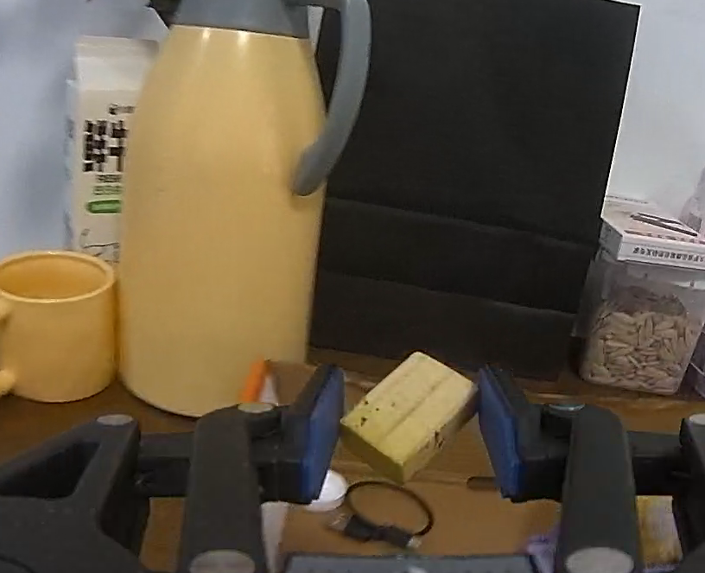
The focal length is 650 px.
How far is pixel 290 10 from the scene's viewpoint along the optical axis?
369mm

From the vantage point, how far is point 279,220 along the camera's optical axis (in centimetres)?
39.1

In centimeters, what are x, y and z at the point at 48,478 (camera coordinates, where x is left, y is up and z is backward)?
(4.5, -2.9, -8.5)

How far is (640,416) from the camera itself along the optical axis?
1.212 feet

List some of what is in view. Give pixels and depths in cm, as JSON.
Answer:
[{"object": "yellow block", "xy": [409, 415], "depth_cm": 13.9}]

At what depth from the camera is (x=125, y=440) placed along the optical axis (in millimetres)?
93

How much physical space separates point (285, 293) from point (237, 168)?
89mm

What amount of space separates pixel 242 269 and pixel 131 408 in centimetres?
13.0

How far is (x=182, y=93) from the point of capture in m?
0.36

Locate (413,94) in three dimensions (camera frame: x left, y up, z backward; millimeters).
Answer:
(-47, 151, -494)

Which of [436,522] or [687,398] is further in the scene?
[687,398]

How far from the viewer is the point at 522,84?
0.48 metres

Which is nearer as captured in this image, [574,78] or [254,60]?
[254,60]

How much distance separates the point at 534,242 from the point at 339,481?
0.861 ft

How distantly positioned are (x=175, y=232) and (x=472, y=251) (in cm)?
24.9

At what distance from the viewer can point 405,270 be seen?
0.53 m

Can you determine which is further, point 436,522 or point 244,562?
point 436,522

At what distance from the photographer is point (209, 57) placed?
360 mm
